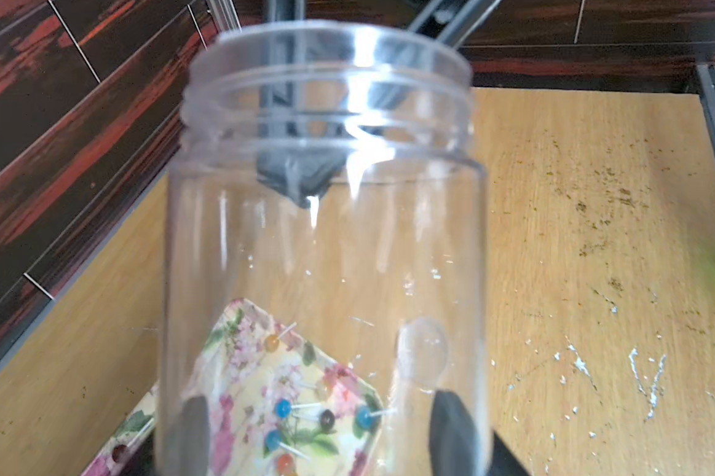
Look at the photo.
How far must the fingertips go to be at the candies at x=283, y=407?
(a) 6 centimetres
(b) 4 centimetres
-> b
